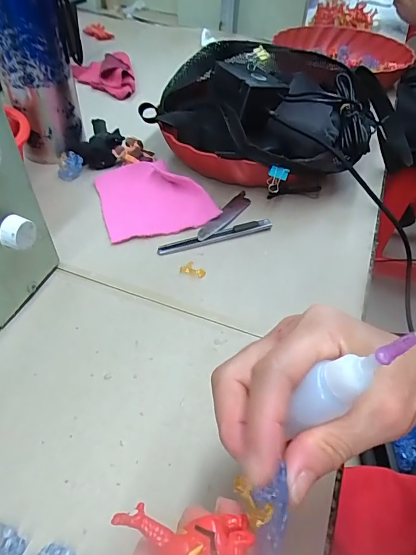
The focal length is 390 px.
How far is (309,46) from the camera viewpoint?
800 millimetres

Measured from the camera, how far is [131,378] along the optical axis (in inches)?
11.89

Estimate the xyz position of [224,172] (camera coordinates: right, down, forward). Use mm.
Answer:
(19, -121, 452)

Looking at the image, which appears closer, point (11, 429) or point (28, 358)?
point (11, 429)

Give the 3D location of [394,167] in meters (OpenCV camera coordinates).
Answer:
(0.446, -0.262, 0.938)

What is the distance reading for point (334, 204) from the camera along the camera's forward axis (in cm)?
46.0

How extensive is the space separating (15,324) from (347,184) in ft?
1.310

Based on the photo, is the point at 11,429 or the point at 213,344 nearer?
the point at 11,429

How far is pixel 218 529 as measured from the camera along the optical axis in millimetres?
136

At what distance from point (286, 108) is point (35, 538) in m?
0.464

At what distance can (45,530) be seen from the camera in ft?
0.760

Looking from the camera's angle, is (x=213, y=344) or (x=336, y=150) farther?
(x=336, y=150)

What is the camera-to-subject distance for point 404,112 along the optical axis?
0.863 metres

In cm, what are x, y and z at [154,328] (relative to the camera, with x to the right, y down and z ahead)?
(-4.5, 4.4, 33.5)

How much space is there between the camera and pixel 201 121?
0.445 meters

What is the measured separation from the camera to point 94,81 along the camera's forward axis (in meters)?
0.652

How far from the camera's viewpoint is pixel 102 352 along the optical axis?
12.44 inches

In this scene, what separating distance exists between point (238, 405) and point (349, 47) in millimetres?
808

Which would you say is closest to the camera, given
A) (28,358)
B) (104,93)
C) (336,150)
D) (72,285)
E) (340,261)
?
(28,358)

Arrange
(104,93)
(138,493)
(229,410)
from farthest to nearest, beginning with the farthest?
(104,93)
(138,493)
(229,410)

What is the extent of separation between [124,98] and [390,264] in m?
0.905

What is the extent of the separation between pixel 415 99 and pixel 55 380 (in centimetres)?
97.6

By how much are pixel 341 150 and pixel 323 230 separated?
0.097 meters
